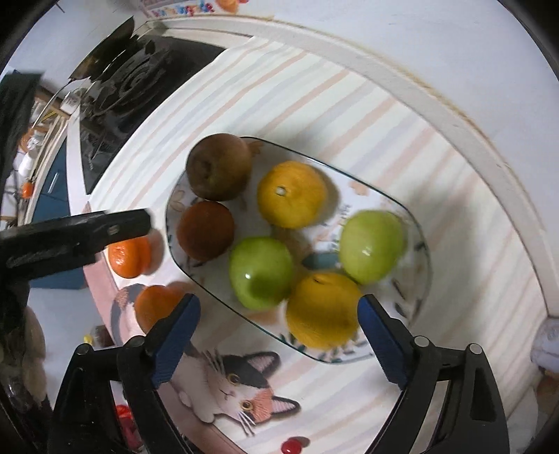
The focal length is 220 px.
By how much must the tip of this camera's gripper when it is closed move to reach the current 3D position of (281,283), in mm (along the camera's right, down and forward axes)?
(1, -2, 31)

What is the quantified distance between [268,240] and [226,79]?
0.953ft

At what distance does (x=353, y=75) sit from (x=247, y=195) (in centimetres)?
23.2

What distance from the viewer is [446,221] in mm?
183

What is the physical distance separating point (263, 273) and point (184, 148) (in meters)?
0.222

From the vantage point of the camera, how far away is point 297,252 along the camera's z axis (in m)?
0.206

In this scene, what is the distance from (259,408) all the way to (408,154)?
342 mm

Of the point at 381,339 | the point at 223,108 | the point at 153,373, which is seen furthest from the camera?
the point at 223,108

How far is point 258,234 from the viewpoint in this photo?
21.7 centimetres

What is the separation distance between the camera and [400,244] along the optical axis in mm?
147

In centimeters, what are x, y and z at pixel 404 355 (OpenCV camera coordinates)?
(4.7, 4.3, 6.1)

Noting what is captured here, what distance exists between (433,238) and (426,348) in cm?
17.0

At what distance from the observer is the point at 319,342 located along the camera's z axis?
0.139 m

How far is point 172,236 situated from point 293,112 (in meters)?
0.207

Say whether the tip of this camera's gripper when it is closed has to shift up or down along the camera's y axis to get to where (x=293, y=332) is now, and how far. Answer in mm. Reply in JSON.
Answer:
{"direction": "down", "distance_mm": 35}

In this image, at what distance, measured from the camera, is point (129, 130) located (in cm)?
30.8

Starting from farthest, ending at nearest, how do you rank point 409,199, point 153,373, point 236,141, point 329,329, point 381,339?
point 409,199 → point 236,141 → point 329,329 → point 381,339 → point 153,373

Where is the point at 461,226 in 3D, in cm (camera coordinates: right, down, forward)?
(20.7, -1.2, 17.8)

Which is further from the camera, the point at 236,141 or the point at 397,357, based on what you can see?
the point at 236,141

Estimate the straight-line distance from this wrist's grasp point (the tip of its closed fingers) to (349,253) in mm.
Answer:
65

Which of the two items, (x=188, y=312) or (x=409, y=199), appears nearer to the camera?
(x=188, y=312)

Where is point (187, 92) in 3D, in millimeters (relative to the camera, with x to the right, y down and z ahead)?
(-157, -253, 288)

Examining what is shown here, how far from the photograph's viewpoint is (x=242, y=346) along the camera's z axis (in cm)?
21.0

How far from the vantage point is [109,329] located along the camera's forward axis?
0.844 feet

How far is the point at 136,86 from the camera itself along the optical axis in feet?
0.964

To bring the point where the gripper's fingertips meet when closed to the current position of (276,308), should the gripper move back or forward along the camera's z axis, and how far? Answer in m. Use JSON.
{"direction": "forward", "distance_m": 0.068}

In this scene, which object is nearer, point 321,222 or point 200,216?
point 200,216
